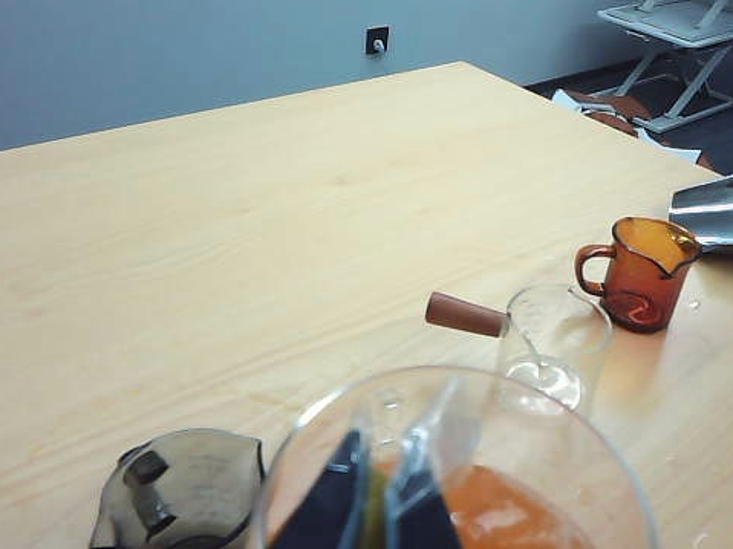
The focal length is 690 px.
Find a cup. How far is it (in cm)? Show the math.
Location: (652, 254)
Opposite edges: (610, 315), (654, 219)
Apparent span = sqrt((654 - 610)**2 + (315 - 219)**2) = 106 px
Actual span ~ 7.3 cm
Distance from the camera = focal length * actual span / apparent span = 690 * 7.3 / 106 = 47.5 cm
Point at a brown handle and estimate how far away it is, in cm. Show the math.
Location: (449, 311)
Opposite edges: (427, 305), (505, 330)
Apparent span = sqrt((505 - 427)**2 + (330 - 305)**2) = 82 px
Actual span ~ 4.8 cm
Distance from the camera = focal length * actual span / apparent span = 690 * 4.8 / 82 = 40.4 cm
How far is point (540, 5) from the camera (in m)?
2.678
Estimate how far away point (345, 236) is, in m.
0.537
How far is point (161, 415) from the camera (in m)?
0.369
